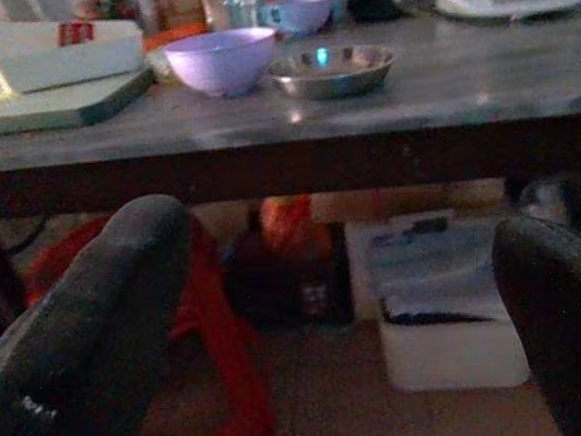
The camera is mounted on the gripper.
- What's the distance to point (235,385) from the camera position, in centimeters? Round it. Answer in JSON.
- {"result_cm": 84}
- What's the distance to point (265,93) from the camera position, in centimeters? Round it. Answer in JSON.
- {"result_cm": 54}
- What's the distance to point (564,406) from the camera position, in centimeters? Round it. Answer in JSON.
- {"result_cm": 8}
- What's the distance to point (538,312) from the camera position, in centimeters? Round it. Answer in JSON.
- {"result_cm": 8}
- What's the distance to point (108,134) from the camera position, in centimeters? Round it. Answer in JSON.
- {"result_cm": 50}
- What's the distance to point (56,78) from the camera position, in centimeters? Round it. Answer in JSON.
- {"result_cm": 63}
